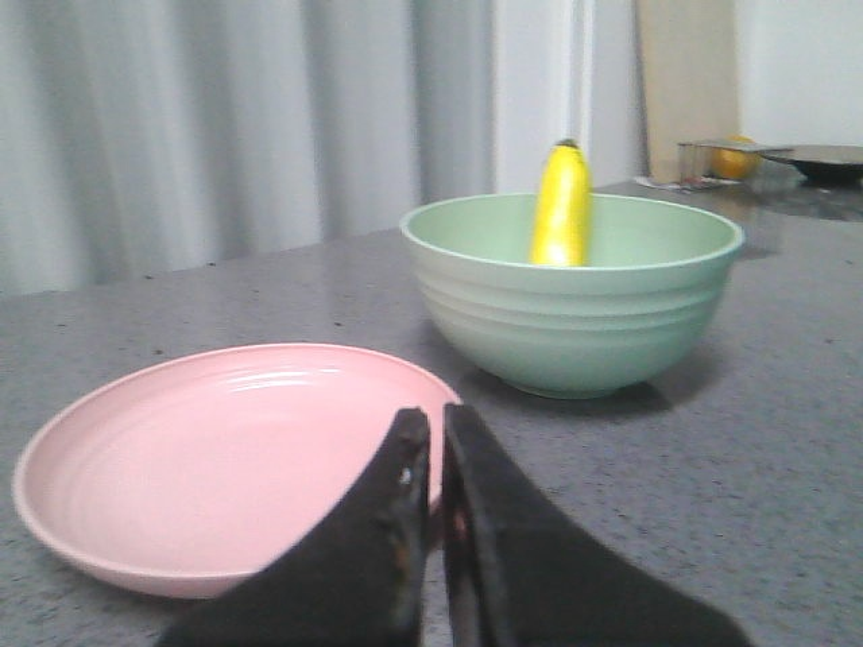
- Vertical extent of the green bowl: 9.8cm
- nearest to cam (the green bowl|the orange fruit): the green bowl
